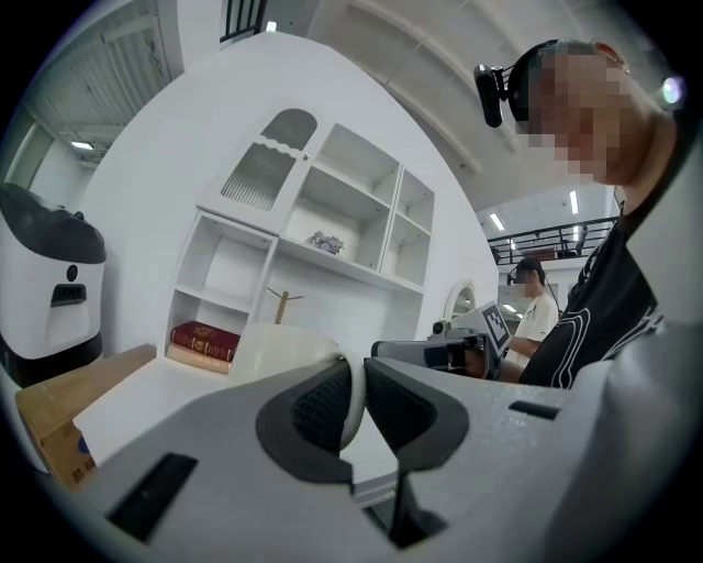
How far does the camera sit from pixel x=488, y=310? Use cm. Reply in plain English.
The camera sees pixel x=488, y=310 at a depth of 17.6 cm.
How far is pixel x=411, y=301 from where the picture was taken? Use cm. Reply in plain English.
Pixel x=411, y=301 has a depth from the camera of 84.0 cm.
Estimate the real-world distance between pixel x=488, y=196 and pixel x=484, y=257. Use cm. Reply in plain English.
Pixel x=488, y=196 and pixel x=484, y=257 sit about 380.8 cm from each other.
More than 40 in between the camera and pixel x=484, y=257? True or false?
true
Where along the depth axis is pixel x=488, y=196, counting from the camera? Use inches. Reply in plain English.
The camera is separated from pixel x=488, y=196 by 147.9 in.
